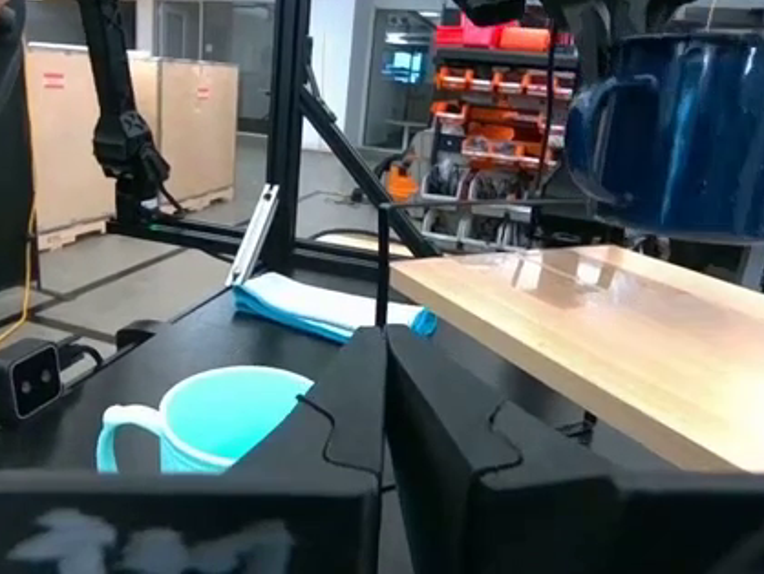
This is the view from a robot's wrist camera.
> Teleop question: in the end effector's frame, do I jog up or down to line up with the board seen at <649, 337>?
Down
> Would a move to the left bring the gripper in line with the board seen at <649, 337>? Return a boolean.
False
